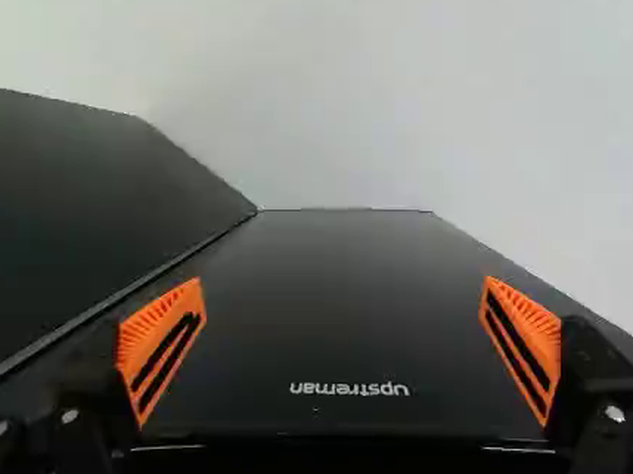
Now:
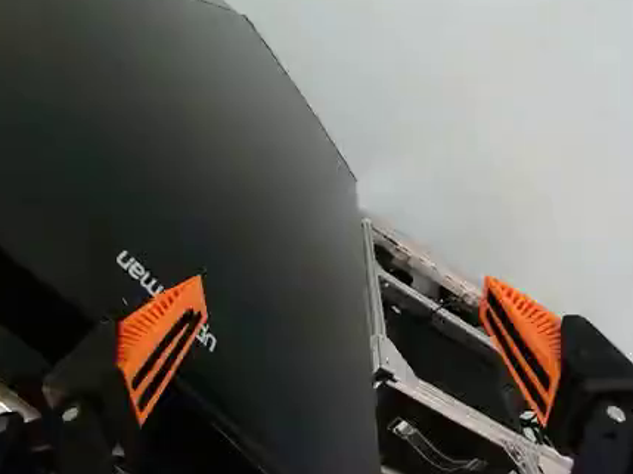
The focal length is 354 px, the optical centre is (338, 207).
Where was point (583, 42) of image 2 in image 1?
[550, 235]
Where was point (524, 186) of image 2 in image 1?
hidden
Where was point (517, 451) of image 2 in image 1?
out of view
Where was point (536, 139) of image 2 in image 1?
hidden
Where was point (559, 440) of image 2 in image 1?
on the gripper
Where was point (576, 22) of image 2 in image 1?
[542, 220]
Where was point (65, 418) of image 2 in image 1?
on the gripper
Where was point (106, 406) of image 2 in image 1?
on the gripper
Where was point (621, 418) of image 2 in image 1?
on the gripper
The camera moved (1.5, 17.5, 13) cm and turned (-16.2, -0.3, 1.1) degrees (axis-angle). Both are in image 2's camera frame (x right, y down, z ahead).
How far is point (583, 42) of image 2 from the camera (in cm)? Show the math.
Match in image 1: (550, 235)
Lens distortion: small
Corrected for the turn = (550, 235) rotated by (16.2, 0.3, -1.1) degrees = (556, 130)
Parallax in y = 130 - 42 = 88 px
Pixels from centre = 130 - 207 = -77 px
Depth = (focal length * move down - pixels from centre * move ahead) / parallax = (354 * 17.5 - (-77) * 13) / 88 = (6195 - (-1001)) / 88 = 7196 / 88 = 81.8 cm
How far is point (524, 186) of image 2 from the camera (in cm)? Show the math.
Match in image 1: hidden, so can't triangulate
Estimated depth ≈ 94.0 cm
